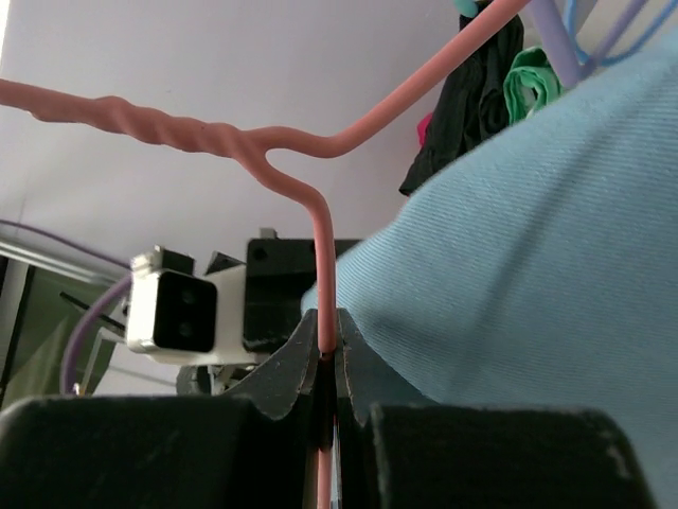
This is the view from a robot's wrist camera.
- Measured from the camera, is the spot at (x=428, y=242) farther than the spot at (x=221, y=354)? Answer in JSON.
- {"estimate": false}
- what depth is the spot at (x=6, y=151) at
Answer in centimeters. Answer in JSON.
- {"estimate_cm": 80.8}
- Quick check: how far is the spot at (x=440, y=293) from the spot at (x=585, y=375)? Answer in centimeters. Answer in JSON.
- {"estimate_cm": 5.7}
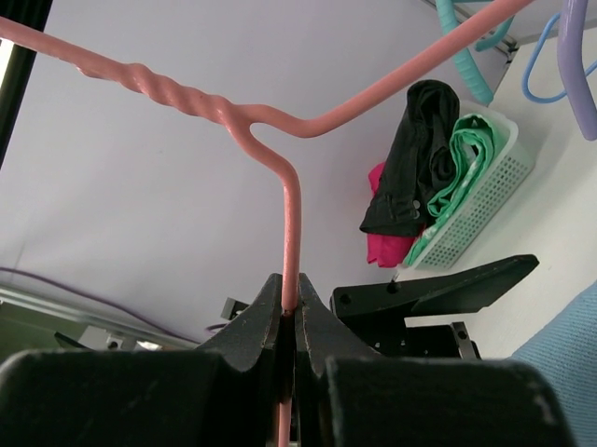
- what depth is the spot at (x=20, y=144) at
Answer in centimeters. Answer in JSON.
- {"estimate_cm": 76.8}
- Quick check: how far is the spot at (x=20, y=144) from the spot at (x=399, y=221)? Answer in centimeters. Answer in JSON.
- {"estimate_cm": 80.7}
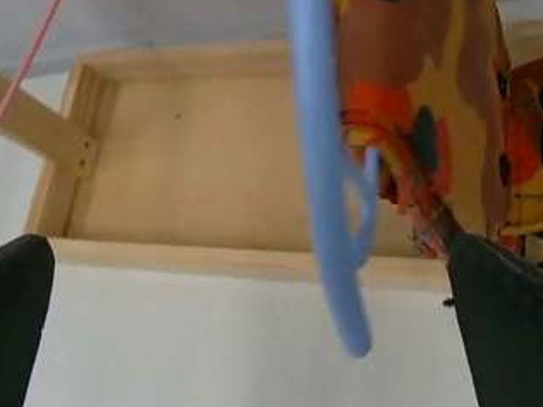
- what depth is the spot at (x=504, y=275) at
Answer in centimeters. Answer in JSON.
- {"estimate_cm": 12.3}
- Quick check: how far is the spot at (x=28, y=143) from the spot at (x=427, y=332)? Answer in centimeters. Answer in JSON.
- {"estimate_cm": 42.0}
